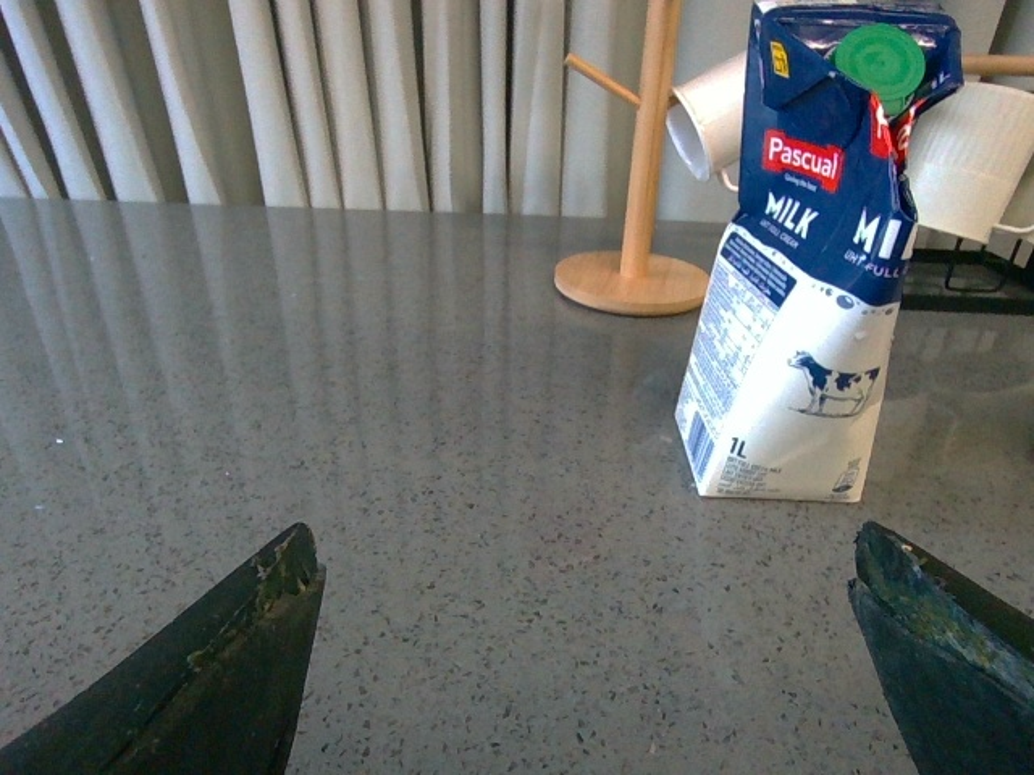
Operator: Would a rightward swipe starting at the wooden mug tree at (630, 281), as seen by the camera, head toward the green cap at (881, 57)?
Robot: yes
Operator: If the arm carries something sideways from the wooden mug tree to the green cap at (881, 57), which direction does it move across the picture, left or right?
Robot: right
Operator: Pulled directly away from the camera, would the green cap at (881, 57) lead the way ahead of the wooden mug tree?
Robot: no
